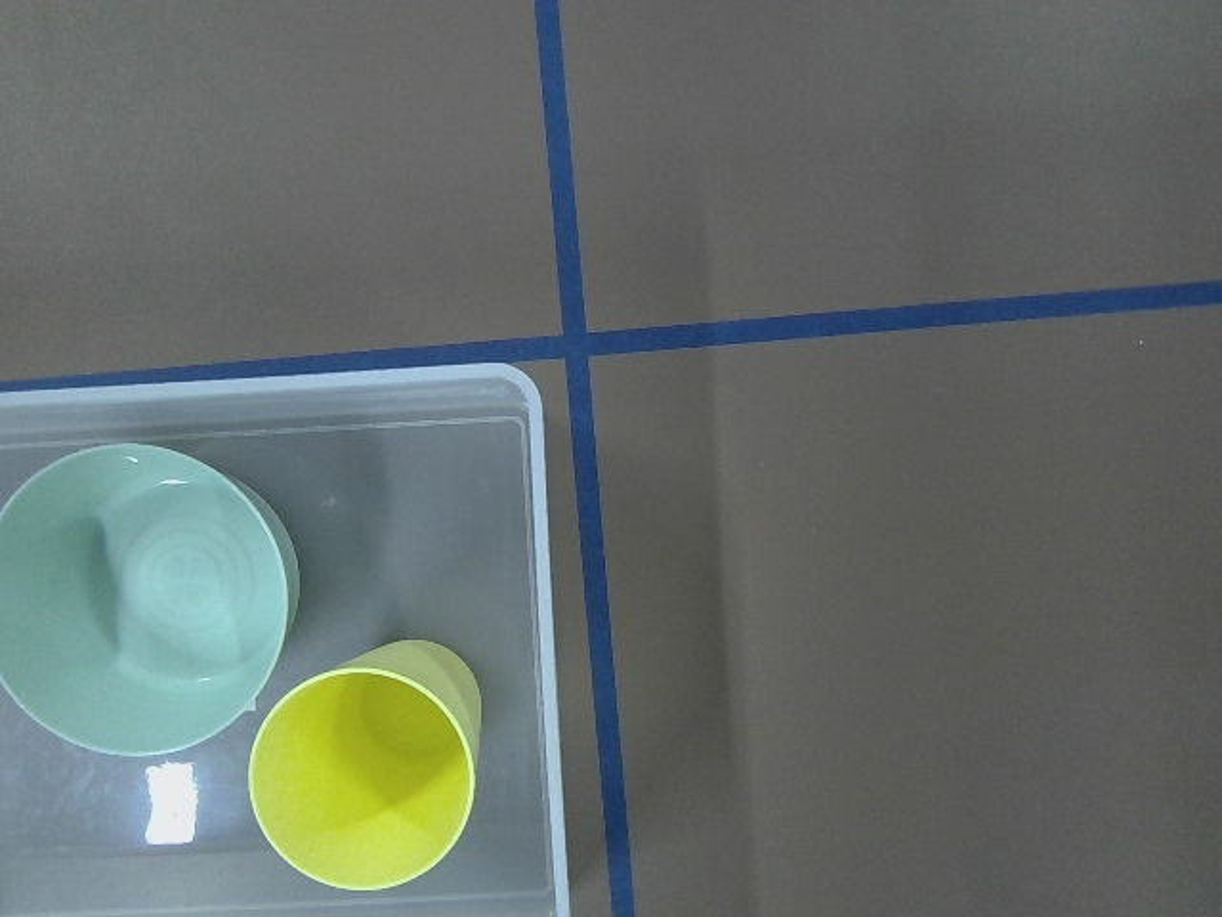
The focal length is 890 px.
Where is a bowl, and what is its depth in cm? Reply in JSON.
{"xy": [149, 568], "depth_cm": 37.7}
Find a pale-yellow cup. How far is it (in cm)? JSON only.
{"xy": [367, 753], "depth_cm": 36.5}
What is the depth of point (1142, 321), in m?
0.371
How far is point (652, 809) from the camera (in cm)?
37.9
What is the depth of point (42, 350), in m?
0.374
